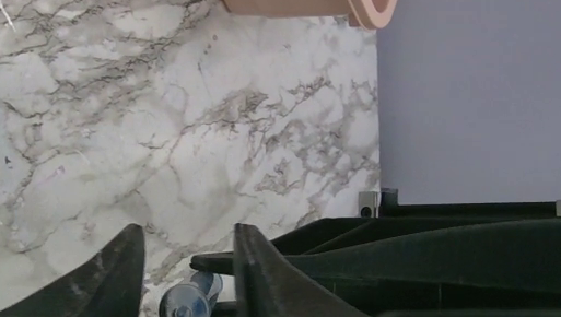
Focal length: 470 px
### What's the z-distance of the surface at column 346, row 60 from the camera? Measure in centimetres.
66.4

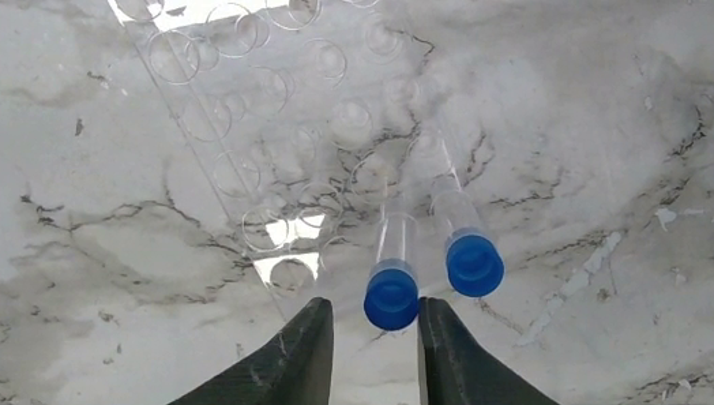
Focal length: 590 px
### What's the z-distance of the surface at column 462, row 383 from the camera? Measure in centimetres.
8.7

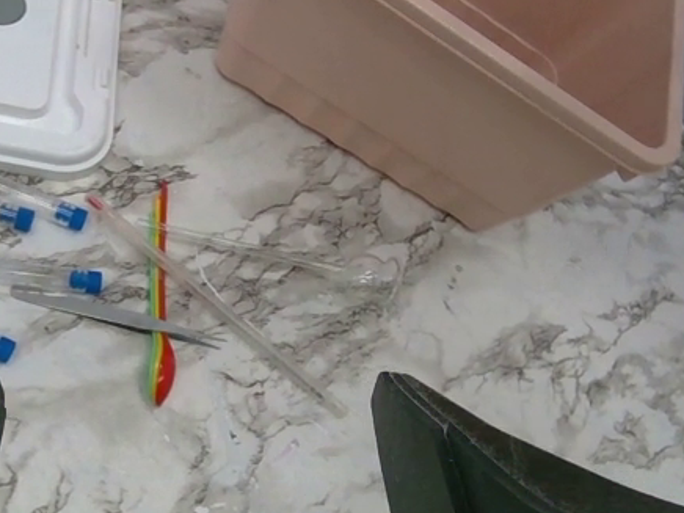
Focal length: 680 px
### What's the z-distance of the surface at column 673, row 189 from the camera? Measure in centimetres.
70.8

